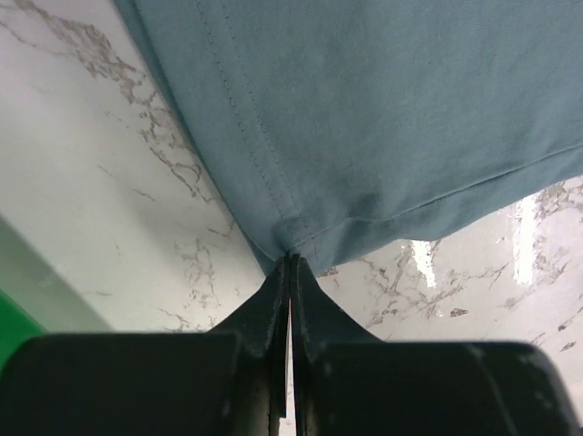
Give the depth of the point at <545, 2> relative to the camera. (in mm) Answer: 121 mm
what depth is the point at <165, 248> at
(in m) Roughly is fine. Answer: 0.15 m
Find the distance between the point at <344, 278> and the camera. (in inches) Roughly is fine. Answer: 7 in
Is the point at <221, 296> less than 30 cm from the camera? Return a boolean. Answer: true
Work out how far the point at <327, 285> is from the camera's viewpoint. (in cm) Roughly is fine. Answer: 17 cm
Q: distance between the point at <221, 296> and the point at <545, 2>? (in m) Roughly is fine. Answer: 0.16 m
